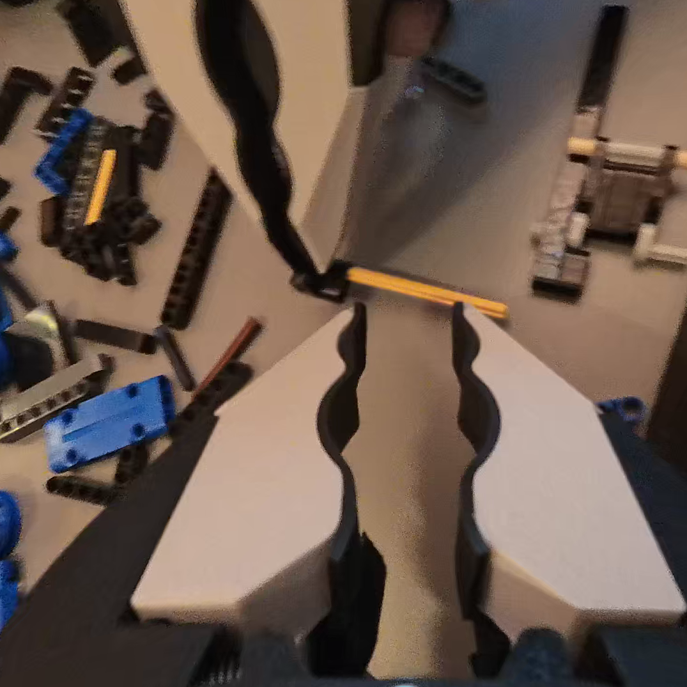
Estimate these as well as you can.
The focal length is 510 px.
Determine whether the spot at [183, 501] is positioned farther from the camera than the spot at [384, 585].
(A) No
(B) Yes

A

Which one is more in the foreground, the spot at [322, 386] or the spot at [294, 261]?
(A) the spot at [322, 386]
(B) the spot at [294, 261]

A

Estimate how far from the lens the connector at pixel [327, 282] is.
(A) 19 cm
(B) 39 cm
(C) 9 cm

A

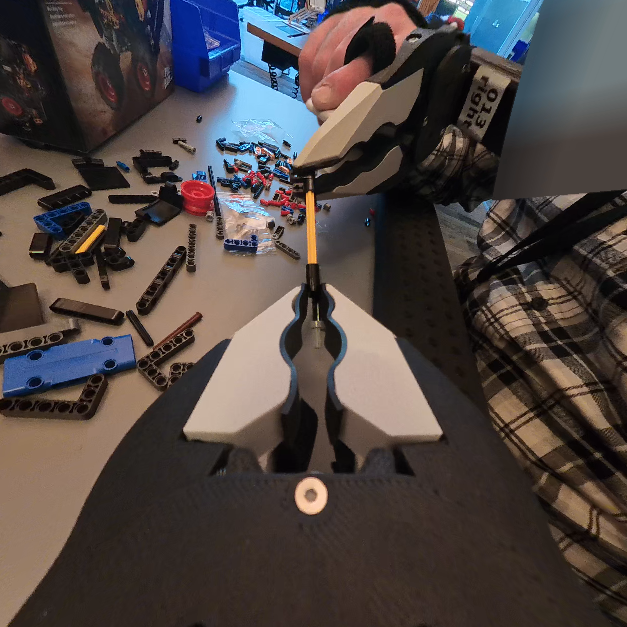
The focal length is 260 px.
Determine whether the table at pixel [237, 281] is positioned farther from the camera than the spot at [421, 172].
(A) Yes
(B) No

B

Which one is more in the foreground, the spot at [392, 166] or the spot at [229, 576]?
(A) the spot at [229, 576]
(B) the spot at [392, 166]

A

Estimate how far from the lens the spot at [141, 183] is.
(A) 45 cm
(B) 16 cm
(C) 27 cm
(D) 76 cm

C

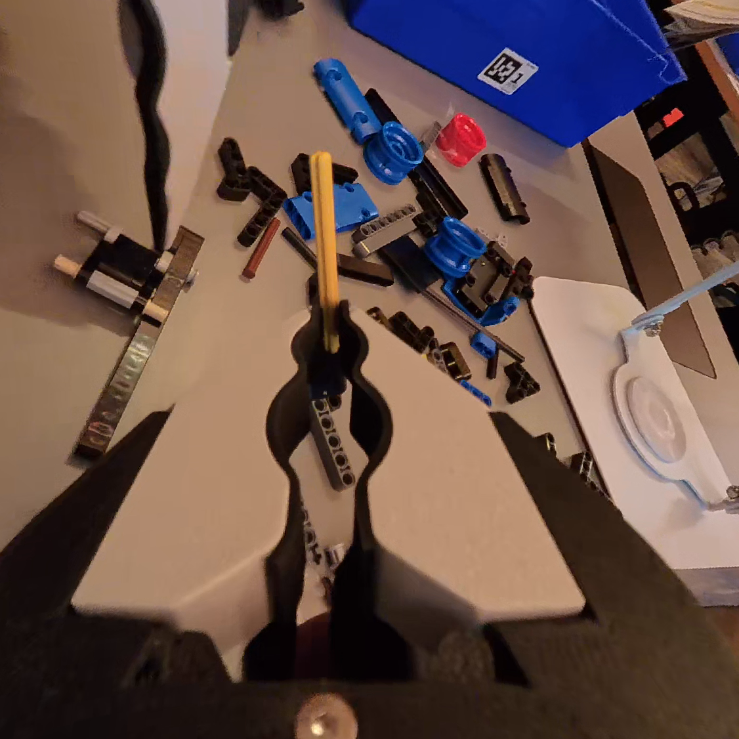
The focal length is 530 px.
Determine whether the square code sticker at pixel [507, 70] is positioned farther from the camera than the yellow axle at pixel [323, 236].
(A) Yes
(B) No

A

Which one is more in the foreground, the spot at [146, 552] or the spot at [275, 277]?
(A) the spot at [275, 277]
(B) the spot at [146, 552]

B

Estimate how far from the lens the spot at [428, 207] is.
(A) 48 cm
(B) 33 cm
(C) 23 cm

B

